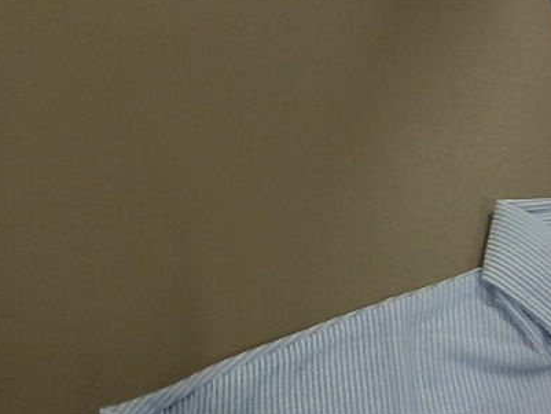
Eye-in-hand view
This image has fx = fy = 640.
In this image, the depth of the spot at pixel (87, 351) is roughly 27 centimeters.
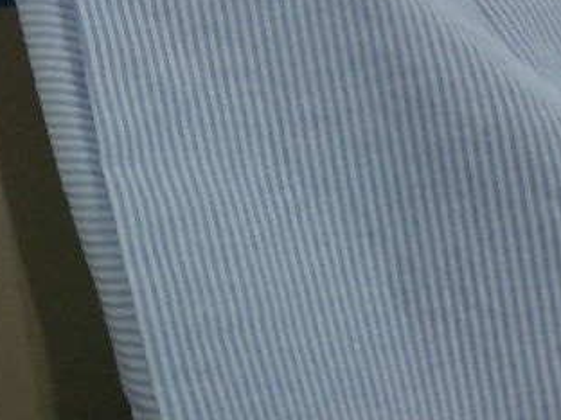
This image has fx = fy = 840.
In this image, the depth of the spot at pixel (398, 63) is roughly 19 centimeters.
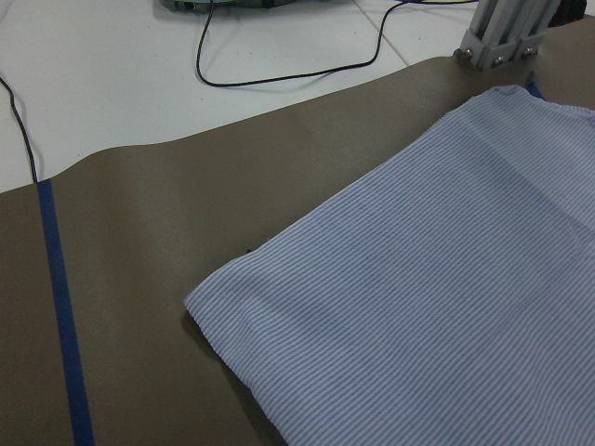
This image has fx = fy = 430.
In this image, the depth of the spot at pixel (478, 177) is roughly 32 centimeters.
